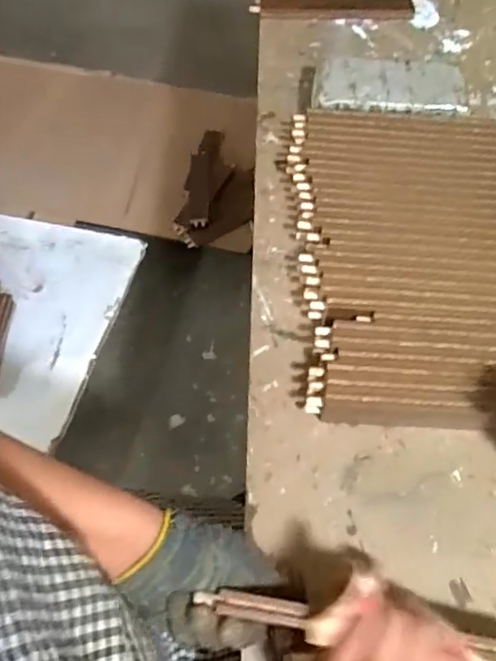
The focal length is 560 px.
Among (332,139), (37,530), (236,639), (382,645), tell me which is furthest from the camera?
(332,139)

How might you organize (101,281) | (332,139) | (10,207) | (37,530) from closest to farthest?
1. (37,530)
2. (332,139)
3. (101,281)
4. (10,207)

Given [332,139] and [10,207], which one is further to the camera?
[10,207]

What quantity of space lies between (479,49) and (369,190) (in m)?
0.39

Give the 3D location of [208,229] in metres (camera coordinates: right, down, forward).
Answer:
(-0.103, -0.276, 1.510)

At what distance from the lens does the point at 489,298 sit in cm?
57.0

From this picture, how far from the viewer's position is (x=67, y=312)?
1.45 meters

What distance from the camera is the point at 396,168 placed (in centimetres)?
65.4

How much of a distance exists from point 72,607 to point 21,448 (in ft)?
0.49

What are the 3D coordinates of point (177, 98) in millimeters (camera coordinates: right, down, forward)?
(-221, -740, 1769)

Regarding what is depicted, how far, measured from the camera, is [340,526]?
1.703 ft

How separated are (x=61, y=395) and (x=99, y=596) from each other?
1.09 m

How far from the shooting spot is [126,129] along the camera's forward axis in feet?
5.92

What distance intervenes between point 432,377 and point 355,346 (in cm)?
8.0

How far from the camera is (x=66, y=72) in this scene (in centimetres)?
188.0

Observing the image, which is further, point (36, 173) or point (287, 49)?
point (36, 173)

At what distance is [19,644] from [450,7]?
3.257ft

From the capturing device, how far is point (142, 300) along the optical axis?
60.53 inches

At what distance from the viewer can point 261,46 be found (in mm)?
824

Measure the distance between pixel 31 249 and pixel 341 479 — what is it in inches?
50.62

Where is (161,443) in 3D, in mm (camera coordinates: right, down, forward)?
(-208, 272, 1419)

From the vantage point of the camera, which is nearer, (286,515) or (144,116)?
(286,515)

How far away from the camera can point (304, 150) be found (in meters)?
0.68
